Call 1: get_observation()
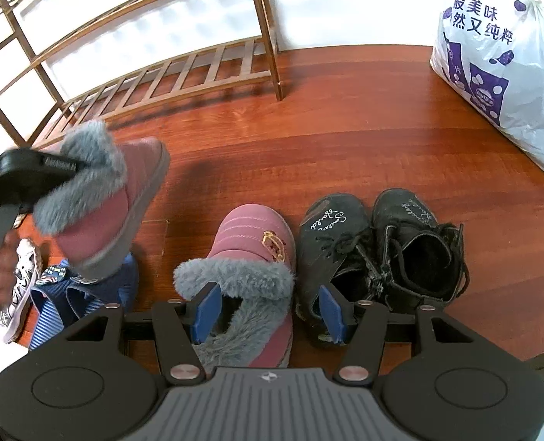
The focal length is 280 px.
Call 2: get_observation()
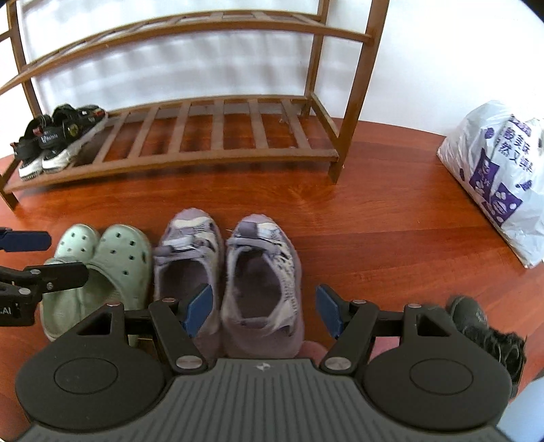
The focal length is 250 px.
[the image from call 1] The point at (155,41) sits 575 millimetres from the camera.
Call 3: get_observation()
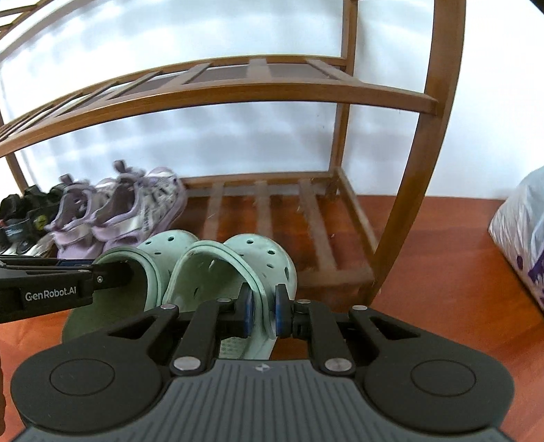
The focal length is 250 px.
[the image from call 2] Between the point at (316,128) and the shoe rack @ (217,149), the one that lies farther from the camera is the point at (316,128).
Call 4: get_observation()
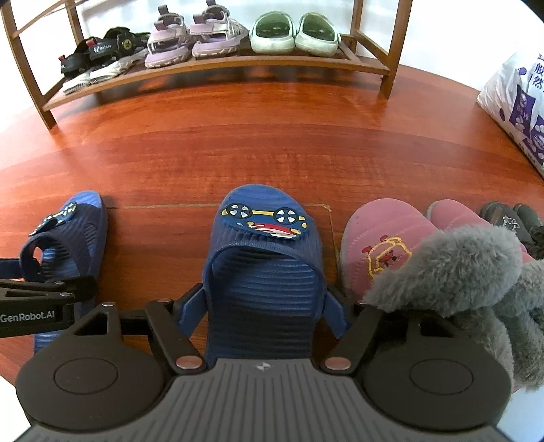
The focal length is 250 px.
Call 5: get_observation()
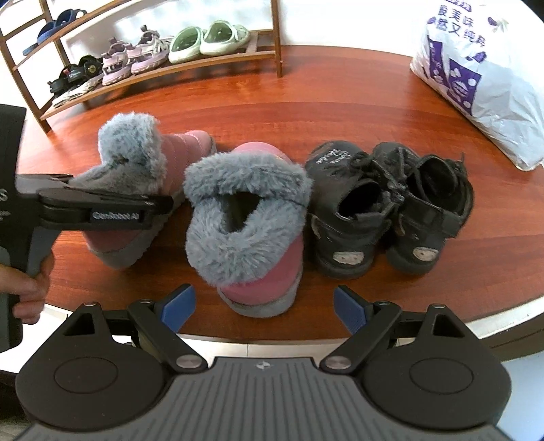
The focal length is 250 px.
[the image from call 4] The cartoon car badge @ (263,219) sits 137 millimetres from the camera.
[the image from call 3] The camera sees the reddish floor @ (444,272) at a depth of 326 millimetres.
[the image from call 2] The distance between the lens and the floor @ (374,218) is 378 millimetres.
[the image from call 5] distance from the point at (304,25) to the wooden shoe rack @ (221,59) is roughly 296 millimetres
